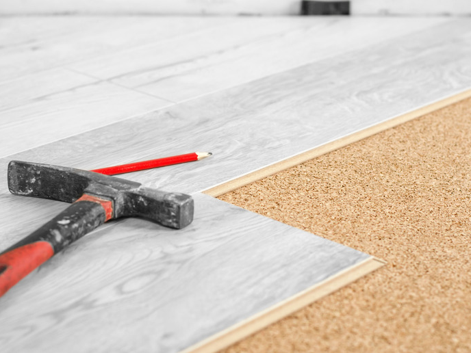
What is the real-world size of the hammer head near (103,189) at its longest? Roughly is fine. Tell me briefly. Answer: around 172 millimeters
Based on this photo, what's the distance between the pencil near (152,163) and the laminate plank near (303,105)? Roughly is fine. Tell me briefly. Answer: Roughly 250 millimeters in a straight line.
How broad is the pencil near (152,163)? Roughly is fine. Answer in a sentence. Answer: I'd estimate 7 millimeters.
